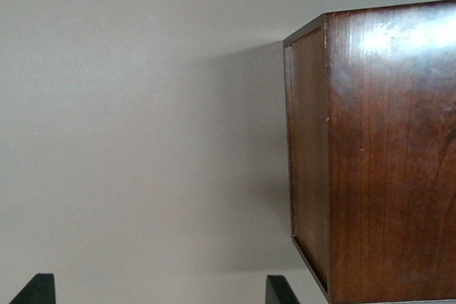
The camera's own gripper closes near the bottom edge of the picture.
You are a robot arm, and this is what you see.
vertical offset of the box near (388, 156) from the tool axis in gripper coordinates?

up: 0.044 metres

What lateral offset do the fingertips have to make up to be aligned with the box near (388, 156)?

right: 0.240 metres

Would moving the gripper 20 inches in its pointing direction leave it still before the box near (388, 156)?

no

